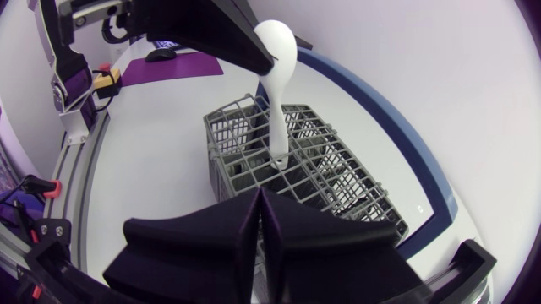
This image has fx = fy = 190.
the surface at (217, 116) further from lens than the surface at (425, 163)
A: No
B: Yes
B
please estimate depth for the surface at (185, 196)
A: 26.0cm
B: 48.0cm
A
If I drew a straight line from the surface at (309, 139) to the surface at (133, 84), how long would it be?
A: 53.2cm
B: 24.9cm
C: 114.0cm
A
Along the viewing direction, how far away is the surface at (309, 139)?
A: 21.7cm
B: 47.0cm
A
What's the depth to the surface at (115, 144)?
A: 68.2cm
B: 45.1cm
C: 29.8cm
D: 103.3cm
C
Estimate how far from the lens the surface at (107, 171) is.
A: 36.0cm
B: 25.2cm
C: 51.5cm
B
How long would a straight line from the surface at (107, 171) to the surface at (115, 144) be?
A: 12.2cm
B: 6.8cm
B
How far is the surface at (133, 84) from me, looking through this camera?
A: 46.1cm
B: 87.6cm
A
